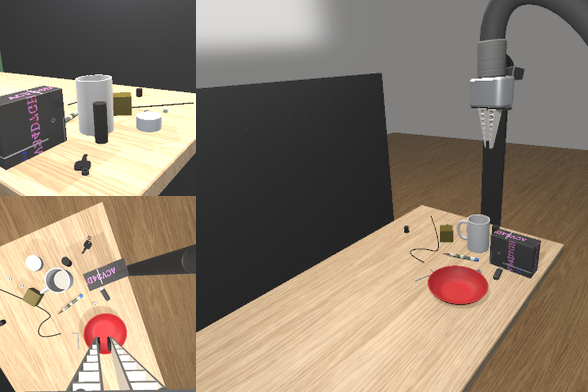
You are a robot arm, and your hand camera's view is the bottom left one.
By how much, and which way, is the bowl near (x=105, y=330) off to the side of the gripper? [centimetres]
Right 3.5 centimetres.
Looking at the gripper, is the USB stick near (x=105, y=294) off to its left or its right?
Right.
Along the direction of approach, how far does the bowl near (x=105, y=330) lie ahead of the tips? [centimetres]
~34.4 centimetres.
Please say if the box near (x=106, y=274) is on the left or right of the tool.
Right.
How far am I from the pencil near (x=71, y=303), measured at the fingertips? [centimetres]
~34.4 centimetres.
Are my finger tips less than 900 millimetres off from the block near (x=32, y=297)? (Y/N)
Y.
